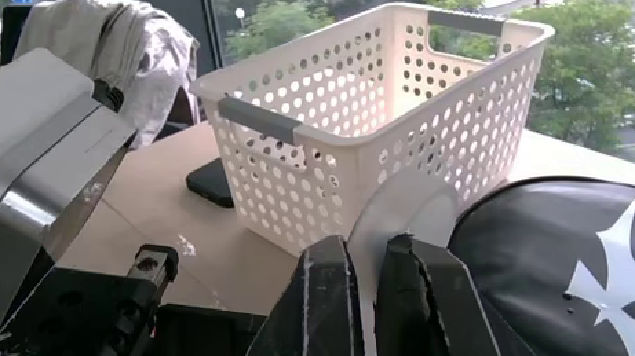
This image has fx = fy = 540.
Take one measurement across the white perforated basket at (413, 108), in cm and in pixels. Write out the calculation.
Real size ≈ 25.1 cm
Edge pixels: (227, 177), (539, 63)
Size in pixels = √((539 - 227)² + (177 - 63)²) = 332 px
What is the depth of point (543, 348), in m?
0.31
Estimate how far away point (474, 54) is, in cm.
47.5
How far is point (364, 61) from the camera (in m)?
0.49
